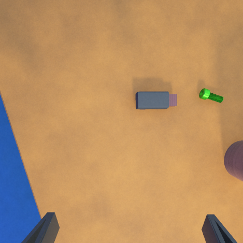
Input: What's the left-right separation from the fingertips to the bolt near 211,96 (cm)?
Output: right by 9.5
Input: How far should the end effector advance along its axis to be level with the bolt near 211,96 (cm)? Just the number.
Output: 14.4
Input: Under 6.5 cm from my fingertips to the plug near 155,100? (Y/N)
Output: N.
